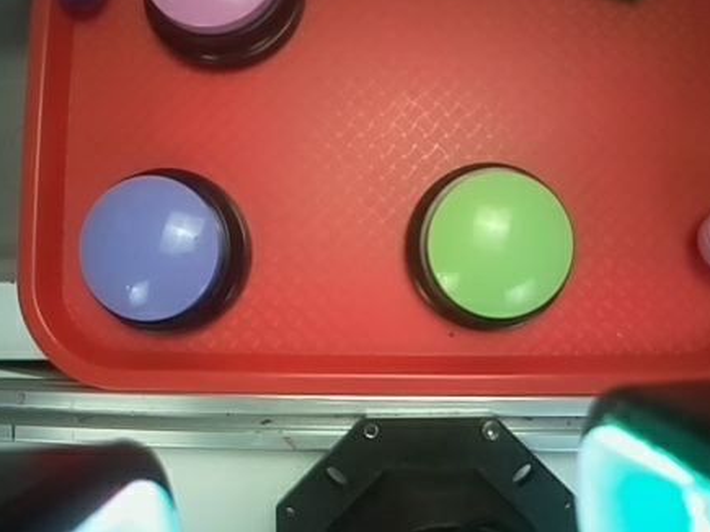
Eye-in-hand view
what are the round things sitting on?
a red plastic tray
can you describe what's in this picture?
a top-down view of a red tray holding big blue, green and pink buttons with dark bases, with parts of a black gripper along the bottom edge.
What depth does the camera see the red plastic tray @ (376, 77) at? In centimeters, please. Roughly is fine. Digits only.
29
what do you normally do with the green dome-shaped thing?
press it as a button
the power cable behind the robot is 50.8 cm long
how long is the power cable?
the power cable is 50.8 cm long.
